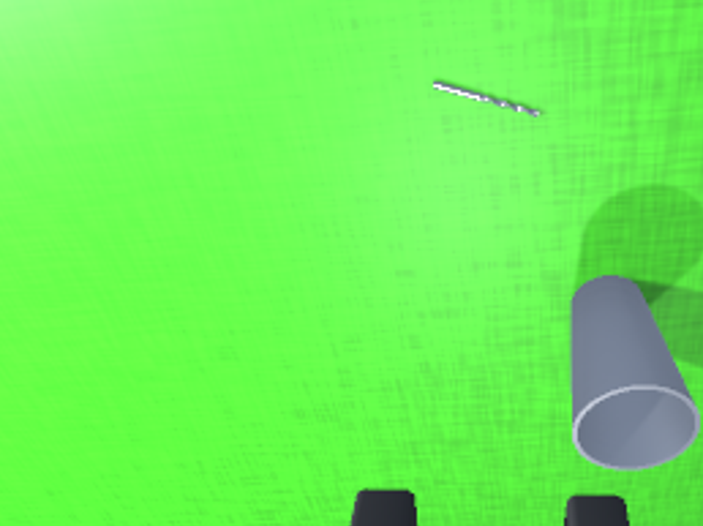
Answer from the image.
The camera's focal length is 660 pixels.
Query: Checking: how far is the cup seen at (619, 363) from my camera right now?
(A) 4 inches
(B) 7 inches
(C) 14 inches
(D) 27 inches
Result: C
Query: Camera-to-surface at (614, 183) range?
(A) 15 inches
(B) 4 inches
(C) 10 inches
(D) 7 inches
Result: A
Query: Checking: how far is the surface at (200, 104) from my camera right now?
(A) 16 inches
(B) 25 inches
(C) 40 inches
Result: A
Query: How far apart are the cup seen at (619, 363) and the surface at (614, 183) in real space, point to point?
(A) 3 inches
(B) 4 inches
Result: B
